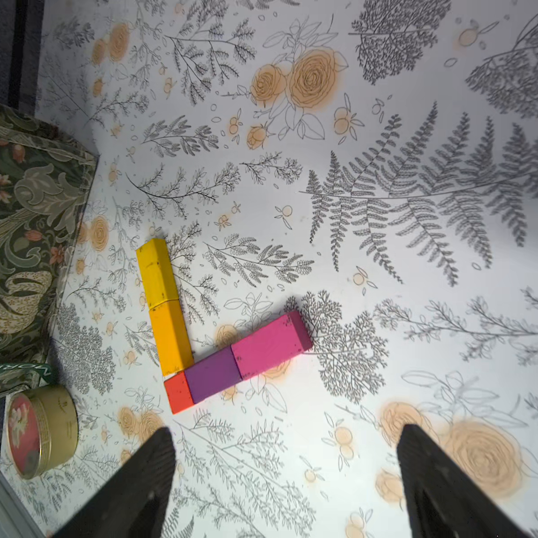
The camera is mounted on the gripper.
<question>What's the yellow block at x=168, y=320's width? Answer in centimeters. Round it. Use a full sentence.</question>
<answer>A grasp on the yellow block at x=168, y=320 requires a jaw opening of about 3 centimeters.</answer>
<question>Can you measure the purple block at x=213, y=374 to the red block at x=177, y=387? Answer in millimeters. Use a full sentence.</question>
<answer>The red block at x=177, y=387 lies at a distance from the purple block at x=213, y=374 of about 46 millimeters.</answer>
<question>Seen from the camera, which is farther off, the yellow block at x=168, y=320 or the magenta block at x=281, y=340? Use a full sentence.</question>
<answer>Between the yellow block at x=168, y=320 and the magenta block at x=281, y=340, the greater distance from the camera belongs to the yellow block.</answer>
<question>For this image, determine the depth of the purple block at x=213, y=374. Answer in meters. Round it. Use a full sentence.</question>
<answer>From the viewpoint of this photo, the purple block at x=213, y=374 is 0.25 meters away.</answer>
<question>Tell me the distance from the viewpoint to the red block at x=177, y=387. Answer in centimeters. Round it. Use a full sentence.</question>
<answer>The red block at x=177, y=387 is at a depth of 27 centimeters.</answer>
